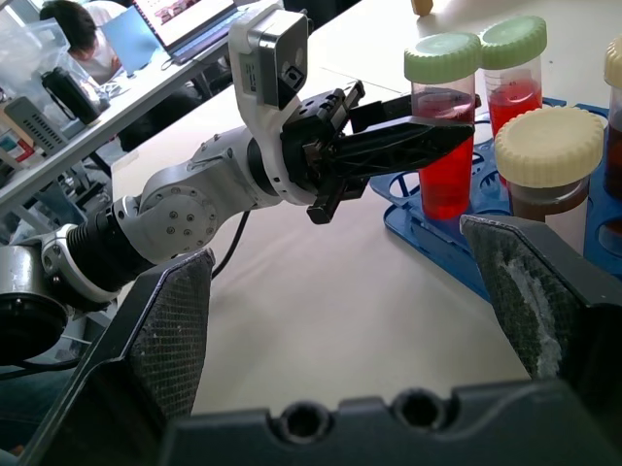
(1) How far off is the point at (316, 164) from whoever took this picture? Use a full sentence.
Solution: The camera is separated from the point at (316, 164) by 8.6 inches.
(2) camera to the point at (168, 405) distance pls
Use a full sentence.
Solution: The camera's distance to the point at (168, 405) comes out to 2.7 inches.
(3) Please give distance of the point at (168, 405) from the point at (316, 164). Use a full sentence.
Solution: The distance from the point at (168, 405) to the point at (316, 164) is 6.6 inches.
(4) Depth estimate for the point at (302, 22), please. Use a full sentence.
Solution: The range from the camera to the point at (302, 22) is 7.8 inches.
(5) Distance to the point at (259, 163) exceeds distance to the point at (299, 70) by how much? Use a full sentence.
Solution: Measured from the camera, the point at (259, 163) sits behind the point at (299, 70) by 1.3 inches.
